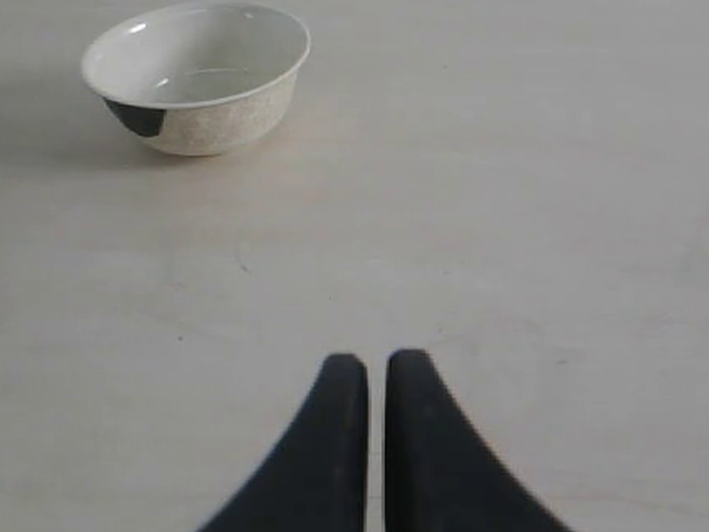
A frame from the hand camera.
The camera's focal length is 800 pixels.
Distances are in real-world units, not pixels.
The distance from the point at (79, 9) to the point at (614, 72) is 41 centimetres.
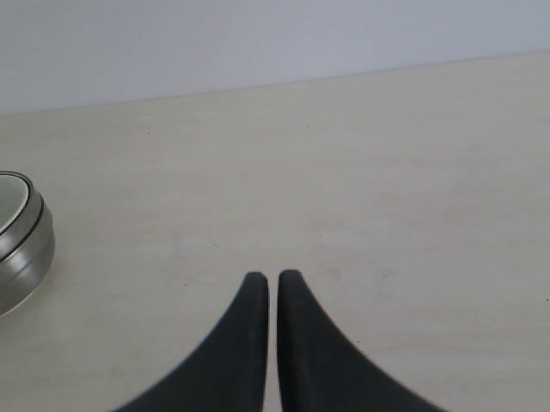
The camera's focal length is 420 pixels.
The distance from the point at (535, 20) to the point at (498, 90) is 14 centimetres.
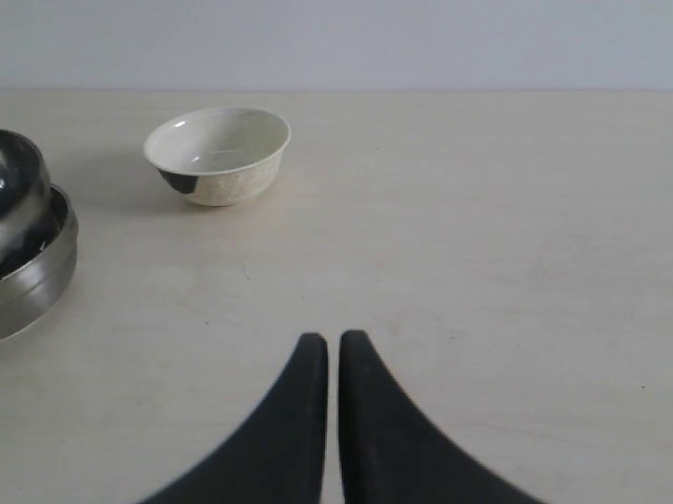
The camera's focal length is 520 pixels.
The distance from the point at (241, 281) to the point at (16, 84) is 53 centimetres.
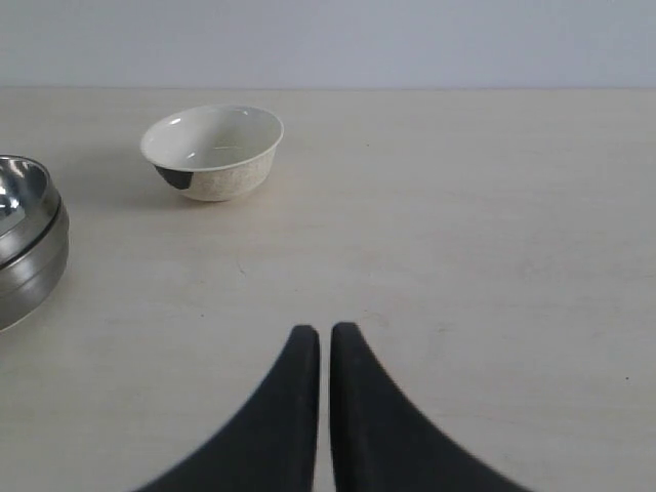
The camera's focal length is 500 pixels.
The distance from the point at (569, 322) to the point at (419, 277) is 10 centimetres.
